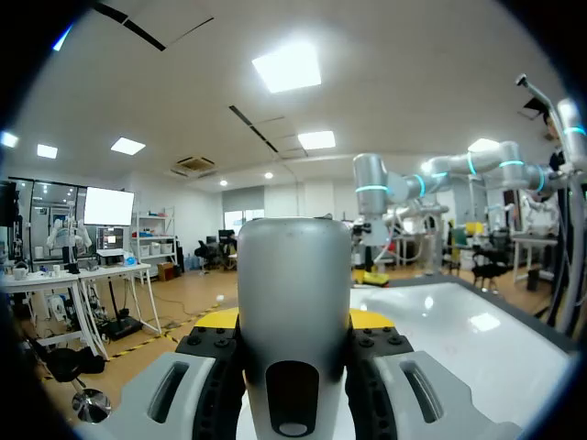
[request] Roughly how far is the surface at column 249, row 170 from the surface at column 188, row 162 in the actual scene? Tell me briefly.
[reply] Roughly 146 cm.
[request] What is the distance between the camera and the surface at column 319, row 143? Tell me briefly.
[reply] Somewhere near 336 cm.
[request] How much distance separates the camera from the surface at column 177, row 216? Tell me briefly.
[reply] About 445 cm from the camera.
[request] How far into the scene is the surface at column 328, row 147, counting from the camera? Tell me briefly.
[reply] Roughly 355 cm from the viewpoint.
